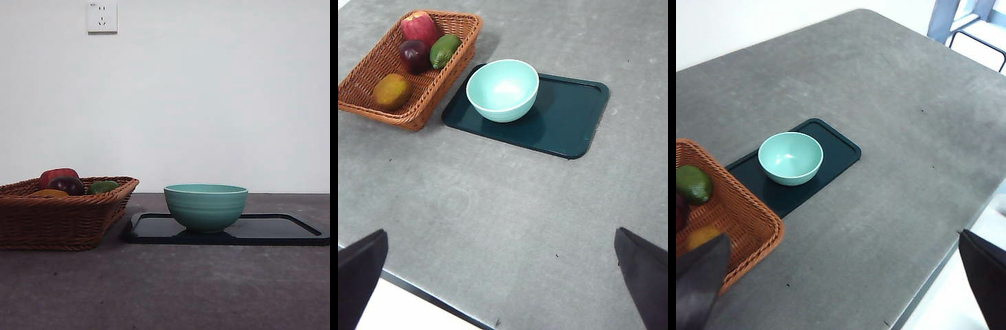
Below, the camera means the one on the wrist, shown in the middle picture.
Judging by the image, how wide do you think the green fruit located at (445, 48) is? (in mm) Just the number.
43
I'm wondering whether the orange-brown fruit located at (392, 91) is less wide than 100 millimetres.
Yep.
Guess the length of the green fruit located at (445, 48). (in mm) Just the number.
75
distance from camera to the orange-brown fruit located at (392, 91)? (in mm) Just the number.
547
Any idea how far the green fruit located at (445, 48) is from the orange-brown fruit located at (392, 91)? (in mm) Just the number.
130
